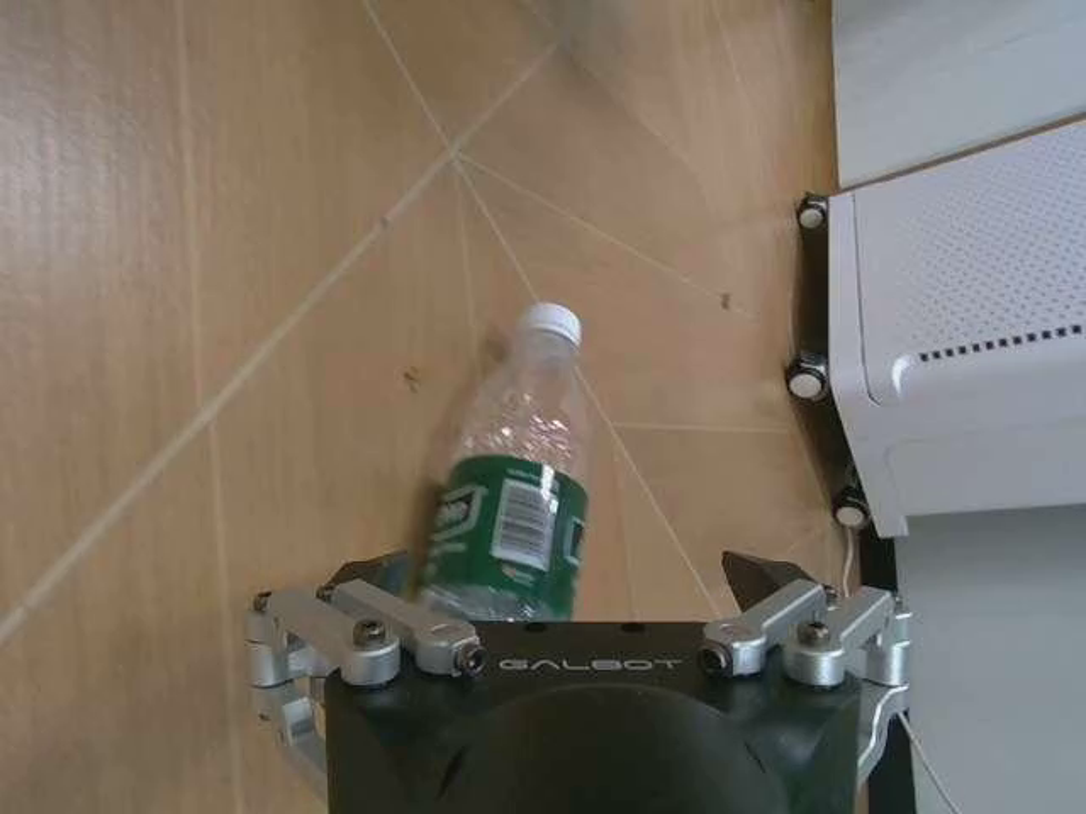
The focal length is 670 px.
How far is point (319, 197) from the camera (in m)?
0.265
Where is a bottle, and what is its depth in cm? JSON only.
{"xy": [506, 538], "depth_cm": 24.9}
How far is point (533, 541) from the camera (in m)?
0.253
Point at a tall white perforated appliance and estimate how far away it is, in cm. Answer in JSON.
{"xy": [959, 255], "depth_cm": 93.2}
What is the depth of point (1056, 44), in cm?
122.4
